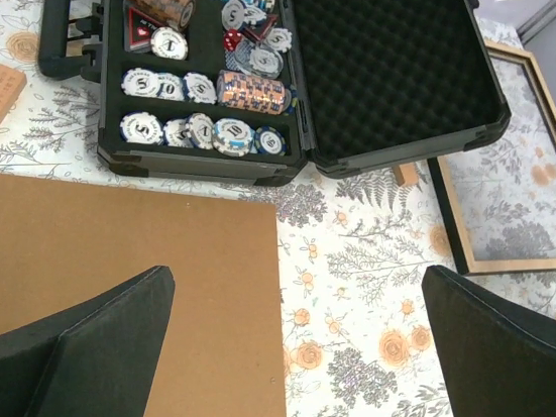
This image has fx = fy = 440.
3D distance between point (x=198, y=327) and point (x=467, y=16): 0.442m.
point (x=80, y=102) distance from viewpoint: 0.463m.
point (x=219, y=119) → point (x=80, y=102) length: 0.145m.
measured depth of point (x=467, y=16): 0.476m.
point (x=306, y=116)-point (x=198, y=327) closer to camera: Point (x=198, y=327).
